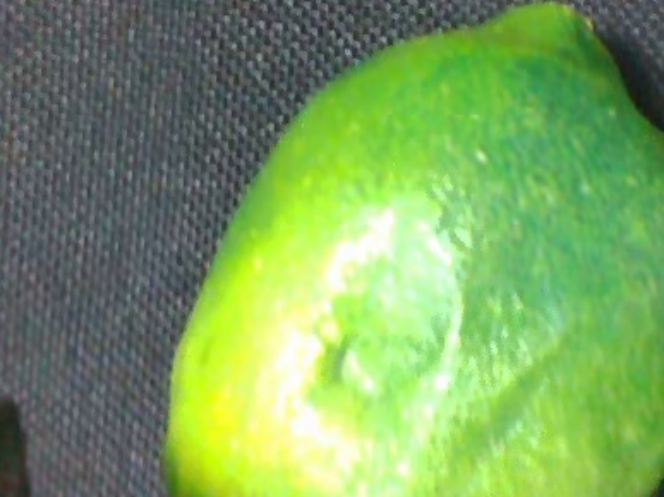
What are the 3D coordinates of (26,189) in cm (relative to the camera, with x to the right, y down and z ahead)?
(-4.8, -0.9, 16.6)

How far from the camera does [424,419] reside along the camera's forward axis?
0.109m

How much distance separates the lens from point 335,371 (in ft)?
0.368

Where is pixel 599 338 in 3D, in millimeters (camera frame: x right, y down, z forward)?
(28, 10, 109)

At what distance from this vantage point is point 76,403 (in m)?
0.171

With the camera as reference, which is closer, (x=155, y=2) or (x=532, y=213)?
(x=532, y=213)

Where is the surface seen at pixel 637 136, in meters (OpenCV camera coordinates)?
(0.035, -0.013, 0.116)

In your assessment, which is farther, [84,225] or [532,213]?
[84,225]

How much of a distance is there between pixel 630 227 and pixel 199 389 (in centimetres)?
5.3

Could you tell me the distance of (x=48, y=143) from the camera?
16.4cm

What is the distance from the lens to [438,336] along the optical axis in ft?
0.354

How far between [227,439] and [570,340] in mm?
40

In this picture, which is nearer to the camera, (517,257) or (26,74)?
(517,257)

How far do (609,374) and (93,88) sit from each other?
0.093 m

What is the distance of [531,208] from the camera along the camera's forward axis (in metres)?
0.108

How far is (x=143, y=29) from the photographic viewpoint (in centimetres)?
16.1

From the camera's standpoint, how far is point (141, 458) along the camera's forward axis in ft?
0.566

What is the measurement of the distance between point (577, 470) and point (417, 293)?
0.026 meters

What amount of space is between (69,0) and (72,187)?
29 mm

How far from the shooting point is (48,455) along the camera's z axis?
0.173 metres
